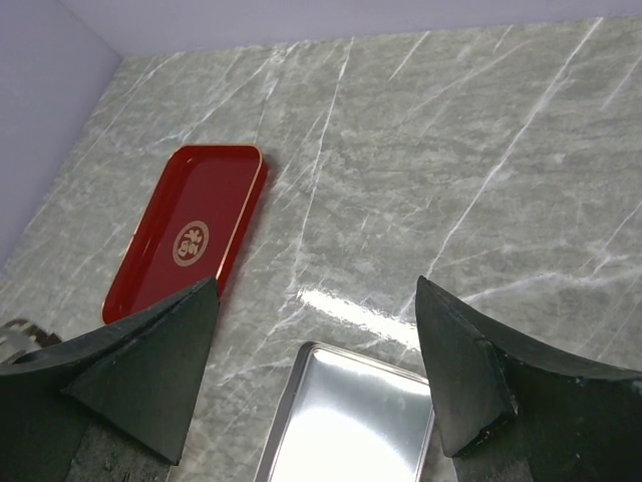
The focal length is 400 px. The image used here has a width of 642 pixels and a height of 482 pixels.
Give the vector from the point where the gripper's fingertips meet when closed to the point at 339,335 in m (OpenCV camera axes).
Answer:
(0.014, 0.061, 0.176)

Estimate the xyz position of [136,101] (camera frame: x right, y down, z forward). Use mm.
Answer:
(-323, -231, 659)

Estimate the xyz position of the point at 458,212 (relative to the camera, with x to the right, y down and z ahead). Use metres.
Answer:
(0.104, -0.021, 0.315)

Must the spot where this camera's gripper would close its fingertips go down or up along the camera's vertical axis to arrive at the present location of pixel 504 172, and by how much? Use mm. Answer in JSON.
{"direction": "up", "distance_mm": 71}

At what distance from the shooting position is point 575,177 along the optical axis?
28.2 centimetres

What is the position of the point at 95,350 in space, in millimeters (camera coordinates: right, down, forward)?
(-46, 22, 77)

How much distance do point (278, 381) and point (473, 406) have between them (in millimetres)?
276

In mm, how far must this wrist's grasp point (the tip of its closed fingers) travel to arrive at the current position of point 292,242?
238

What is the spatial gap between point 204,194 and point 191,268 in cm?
9.5

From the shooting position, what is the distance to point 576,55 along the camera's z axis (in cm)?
31.5

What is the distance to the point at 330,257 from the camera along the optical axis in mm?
358

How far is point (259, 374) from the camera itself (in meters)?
0.348

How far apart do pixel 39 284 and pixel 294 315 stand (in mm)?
476

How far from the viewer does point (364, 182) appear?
37.0 centimetres

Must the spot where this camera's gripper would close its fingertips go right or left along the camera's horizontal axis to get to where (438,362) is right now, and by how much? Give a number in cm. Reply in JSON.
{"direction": "right", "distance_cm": 3.7}

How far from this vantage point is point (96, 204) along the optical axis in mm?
597

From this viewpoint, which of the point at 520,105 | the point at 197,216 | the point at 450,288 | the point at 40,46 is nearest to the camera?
the point at 450,288

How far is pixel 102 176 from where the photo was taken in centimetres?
62.1

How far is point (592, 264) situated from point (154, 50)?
0.735 m

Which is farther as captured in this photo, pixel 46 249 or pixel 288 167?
pixel 46 249

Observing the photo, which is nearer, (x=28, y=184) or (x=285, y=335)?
(x=285, y=335)

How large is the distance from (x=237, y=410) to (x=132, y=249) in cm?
24.9

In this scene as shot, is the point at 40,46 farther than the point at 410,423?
Yes

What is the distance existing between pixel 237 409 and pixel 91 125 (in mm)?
622

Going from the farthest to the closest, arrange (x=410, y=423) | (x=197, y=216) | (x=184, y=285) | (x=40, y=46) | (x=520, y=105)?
(x=40, y=46), (x=197, y=216), (x=184, y=285), (x=520, y=105), (x=410, y=423)

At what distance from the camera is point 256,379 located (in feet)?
1.142

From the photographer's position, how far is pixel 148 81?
0.666m
